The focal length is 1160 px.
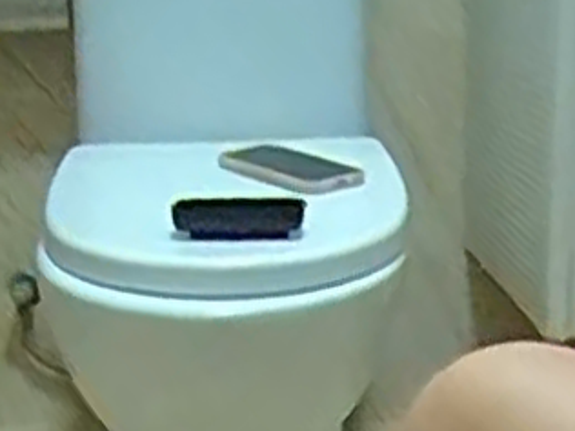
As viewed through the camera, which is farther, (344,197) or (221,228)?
(344,197)

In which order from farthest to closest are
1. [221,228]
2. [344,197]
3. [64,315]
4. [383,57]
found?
[383,57] > [64,315] > [344,197] > [221,228]

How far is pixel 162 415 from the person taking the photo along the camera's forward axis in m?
1.27

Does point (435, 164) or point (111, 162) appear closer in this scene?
point (111, 162)

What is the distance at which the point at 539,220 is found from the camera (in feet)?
4.92

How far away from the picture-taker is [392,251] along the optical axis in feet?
3.30

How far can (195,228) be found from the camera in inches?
37.50

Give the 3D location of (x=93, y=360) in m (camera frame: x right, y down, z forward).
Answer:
(-0.208, 0.156, 1.234)

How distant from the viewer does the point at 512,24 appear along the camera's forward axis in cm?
151.1

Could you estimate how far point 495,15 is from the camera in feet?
4.91

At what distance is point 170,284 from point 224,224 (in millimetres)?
81

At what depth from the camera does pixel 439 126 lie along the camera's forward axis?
1.56 metres

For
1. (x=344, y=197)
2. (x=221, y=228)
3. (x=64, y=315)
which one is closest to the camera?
(x=221, y=228)

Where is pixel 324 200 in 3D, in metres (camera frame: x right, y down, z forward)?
(0.034, -0.013, 1.090)

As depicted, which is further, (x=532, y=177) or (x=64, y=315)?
(x=532, y=177)

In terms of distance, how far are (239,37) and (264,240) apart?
0.56 metres

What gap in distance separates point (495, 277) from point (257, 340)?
1.113ft

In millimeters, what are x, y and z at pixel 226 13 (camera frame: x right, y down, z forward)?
(-76, -248, 1448)

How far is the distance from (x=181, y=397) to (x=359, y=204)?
0.33m

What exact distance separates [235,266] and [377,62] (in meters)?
0.61

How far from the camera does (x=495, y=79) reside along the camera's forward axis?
4.985ft

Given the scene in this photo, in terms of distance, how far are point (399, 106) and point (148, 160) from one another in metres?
0.41

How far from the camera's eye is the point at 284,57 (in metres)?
1.50
